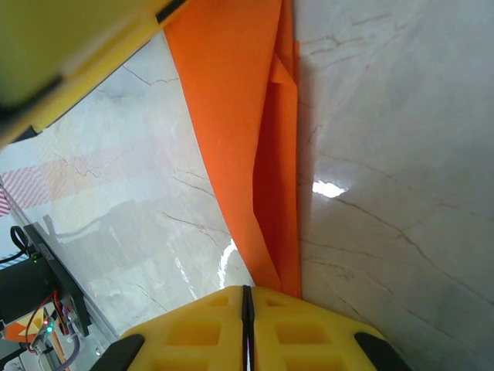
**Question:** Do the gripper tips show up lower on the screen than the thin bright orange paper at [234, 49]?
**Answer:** yes

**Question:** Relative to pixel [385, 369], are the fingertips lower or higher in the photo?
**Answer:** higher

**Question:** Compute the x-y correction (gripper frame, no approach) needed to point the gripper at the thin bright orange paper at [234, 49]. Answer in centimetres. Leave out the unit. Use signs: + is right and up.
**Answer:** -0.4, 7.0

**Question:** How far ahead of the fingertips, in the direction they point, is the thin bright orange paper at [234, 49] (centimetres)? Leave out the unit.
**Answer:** 0.7

